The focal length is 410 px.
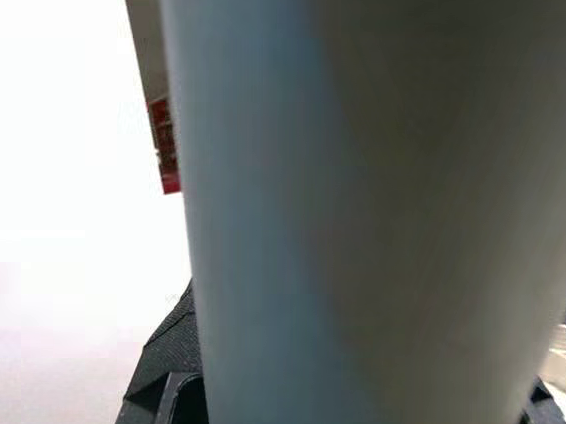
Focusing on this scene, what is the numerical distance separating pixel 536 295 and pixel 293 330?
42 millimetres

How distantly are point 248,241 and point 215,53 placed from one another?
0.031 meters

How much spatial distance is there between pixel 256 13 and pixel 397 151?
0.097 ft

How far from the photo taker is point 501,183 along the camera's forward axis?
6.9cm

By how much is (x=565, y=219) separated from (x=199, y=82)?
0.069m

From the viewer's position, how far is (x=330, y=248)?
6.4 centimetres

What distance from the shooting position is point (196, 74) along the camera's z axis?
0.070m

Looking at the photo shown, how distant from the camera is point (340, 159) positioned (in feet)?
0.237

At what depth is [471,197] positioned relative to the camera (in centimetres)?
7.0

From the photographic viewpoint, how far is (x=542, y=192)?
71mm

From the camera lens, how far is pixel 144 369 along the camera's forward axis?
0.075 meters

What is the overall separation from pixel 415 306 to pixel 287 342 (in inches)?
0.83

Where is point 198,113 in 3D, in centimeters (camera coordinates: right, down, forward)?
(-1.5, -1.8, 7.3)

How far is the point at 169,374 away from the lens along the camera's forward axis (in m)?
0.072

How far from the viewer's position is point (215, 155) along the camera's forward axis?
0.234 feet

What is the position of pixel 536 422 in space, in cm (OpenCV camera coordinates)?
(4.4, 3.7, 7.1)

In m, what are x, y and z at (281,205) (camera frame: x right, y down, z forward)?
(0.000, -0.001, 0.068)
